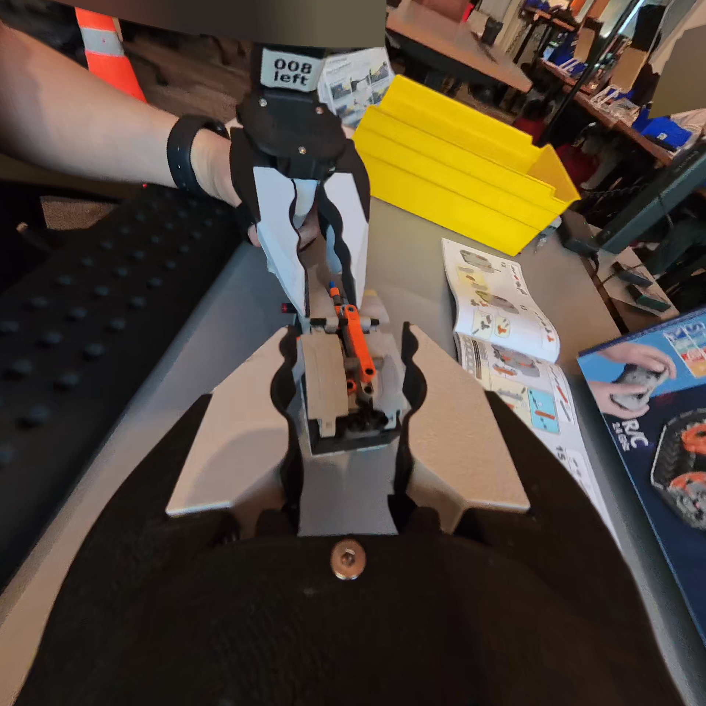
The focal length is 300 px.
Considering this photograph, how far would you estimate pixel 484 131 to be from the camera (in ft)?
1.620

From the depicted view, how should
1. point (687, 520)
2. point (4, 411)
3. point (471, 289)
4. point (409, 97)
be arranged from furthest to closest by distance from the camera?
point (409, 97) > point (471, 289) > point (687, 520) > point (4, 411)

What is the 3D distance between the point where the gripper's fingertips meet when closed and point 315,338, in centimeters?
3.3

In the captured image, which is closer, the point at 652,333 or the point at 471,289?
the point at 652,333

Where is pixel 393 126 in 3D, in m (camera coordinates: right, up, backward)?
(0.049, 0.271, -0.355)

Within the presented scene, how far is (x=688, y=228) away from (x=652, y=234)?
0.202 m

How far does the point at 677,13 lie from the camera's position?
4428 millimetres

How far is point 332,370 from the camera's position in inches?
6.74

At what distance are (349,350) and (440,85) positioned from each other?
1.699 meters

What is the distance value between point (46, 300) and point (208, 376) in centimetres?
10.6

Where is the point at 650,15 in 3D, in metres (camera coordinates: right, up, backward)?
(2.142, 2.430, -2.134)

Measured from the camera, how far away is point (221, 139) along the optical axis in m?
0.258

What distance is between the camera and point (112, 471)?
16.3 cm

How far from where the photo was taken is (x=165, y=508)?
2.43 inches

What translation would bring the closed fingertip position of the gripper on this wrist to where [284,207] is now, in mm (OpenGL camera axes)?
(-43, 81, -39)

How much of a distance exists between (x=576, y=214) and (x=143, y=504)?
77.6 cm

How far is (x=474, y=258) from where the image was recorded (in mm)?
410

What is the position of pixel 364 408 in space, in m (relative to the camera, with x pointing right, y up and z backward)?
(0.007, -0.032, -0.171)

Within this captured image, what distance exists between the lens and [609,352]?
0.289m

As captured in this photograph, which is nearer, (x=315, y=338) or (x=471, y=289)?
(x=315, y=338)

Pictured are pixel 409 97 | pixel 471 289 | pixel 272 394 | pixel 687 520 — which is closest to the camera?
pixel 272 394

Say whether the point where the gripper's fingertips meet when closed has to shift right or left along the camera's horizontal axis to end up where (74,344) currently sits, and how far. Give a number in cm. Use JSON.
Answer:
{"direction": "left", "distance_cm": 16.4}

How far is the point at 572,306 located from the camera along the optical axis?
0.416m

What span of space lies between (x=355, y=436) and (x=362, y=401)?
0.021 meters

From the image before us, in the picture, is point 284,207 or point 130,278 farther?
point 130,278

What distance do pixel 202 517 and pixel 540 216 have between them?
0.482 m

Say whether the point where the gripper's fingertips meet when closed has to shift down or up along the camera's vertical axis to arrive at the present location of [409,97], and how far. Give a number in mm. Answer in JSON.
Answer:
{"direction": "up", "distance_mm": 406}
